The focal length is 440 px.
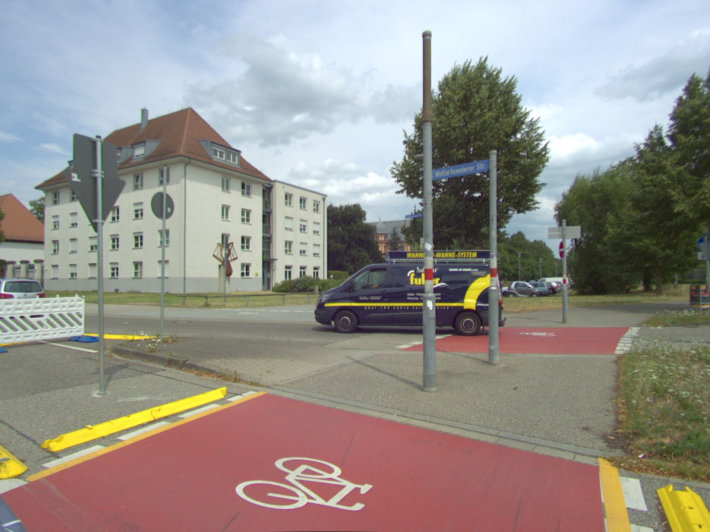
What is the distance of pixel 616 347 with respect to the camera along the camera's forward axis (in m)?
9.59

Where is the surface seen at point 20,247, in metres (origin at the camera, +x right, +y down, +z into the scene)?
(-48.35, -2.59, 60.99)

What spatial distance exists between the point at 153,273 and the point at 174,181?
8217mm

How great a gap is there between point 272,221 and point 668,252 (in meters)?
35.2

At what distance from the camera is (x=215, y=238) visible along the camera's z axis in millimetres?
40749

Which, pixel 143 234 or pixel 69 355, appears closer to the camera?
pixel 69 355

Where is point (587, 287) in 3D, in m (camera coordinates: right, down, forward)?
(21.57, 1.95, 42.76)

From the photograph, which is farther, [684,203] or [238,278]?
[238,278]

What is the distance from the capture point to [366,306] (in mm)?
12100

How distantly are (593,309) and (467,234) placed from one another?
678 centimetres

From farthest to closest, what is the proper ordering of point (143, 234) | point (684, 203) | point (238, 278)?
point (238, 278)
point (143, 234)
point (684, 203)

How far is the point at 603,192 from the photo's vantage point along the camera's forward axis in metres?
36.4

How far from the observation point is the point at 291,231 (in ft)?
169

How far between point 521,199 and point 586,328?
852 centimetres

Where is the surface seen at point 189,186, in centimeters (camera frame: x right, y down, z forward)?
(-1464, -681, 3813)

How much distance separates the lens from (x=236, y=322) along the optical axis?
16.2 metres

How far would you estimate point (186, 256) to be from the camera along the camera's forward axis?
37.7 metres

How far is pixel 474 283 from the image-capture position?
12.0 meters

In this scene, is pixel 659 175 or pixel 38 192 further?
pixel 38 192

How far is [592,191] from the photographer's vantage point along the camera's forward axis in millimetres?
36953

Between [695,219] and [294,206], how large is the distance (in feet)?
129

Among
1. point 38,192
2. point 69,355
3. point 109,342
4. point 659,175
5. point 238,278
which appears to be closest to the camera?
point 69,355

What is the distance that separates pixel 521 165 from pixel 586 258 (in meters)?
22.7
